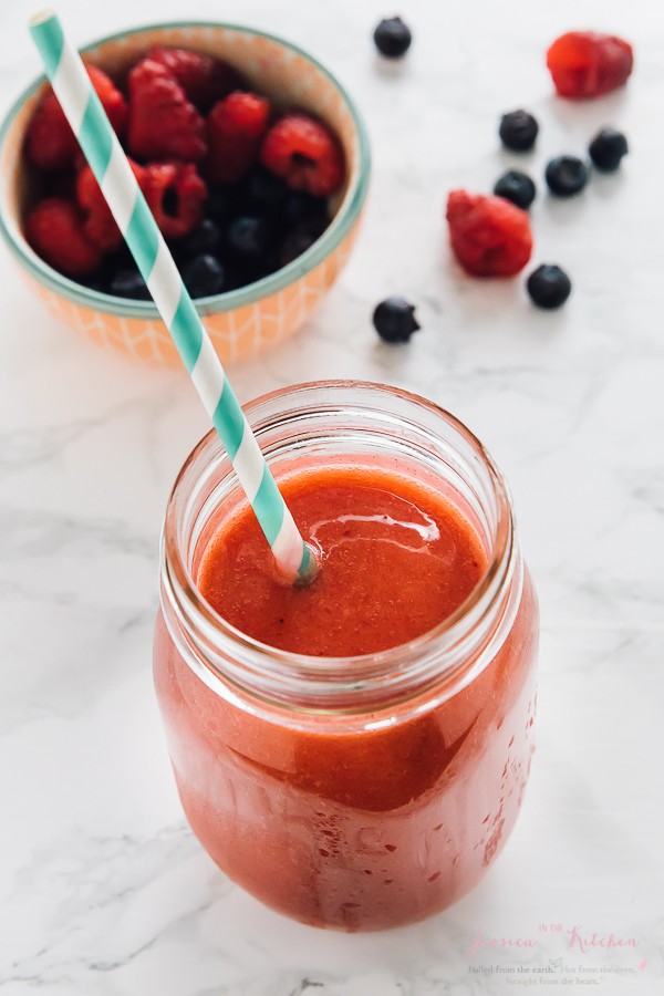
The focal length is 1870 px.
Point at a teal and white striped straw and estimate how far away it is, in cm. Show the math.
Position in the image: (167, 293)
Edge pixels: (39, 14), (304, 581)
Span in the image = sqrt((304 - 39)^2 + (581 - 14)^2) = 626 px
Real span ≈ 11.9 cm
Distance = focal length * real span / span in the image = 1870 * 11.9 / 626 = 35.5 cm
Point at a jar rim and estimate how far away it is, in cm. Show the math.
Position in the image: (333, 665)
Edge pixels: (164, 569), (512, 539)
Span in the image = sqrt((512 - 164)^2 + (569 - 539)^2) = 349 px
Real span ≈ 7.0 cm
Distance = focal length * real span / span in the image = 1870 * 7.0 / 349 = 37.5 cm
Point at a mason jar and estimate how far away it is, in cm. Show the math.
Position in the image: (366, 723)
Edge pixels: (344, 382), (358, 926)
Span in the image = sqrt((358 - 344)^2 + (926 - 382)^2) = 544 px
Real span ≈ 11.7 cm
Distance = focal length * real span / span in the image = 1870 * 11.7 / 544 = 40.2 cm
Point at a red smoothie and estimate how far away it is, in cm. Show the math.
Position in the image: (358, 763)
Edge pixels: (344, 929), (371, 467)
Span in the image = sqrt((371 - 344)^2 + (929 - 467)^2) = 463 px
Real span ≈ 10.0 cm
Distance = focal length * real span / span in the image = 1870 * 10.0 / 463 = 40.4 cm
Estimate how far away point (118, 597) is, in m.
0.501
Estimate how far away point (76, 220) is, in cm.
53.9
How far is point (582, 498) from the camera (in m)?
0.519
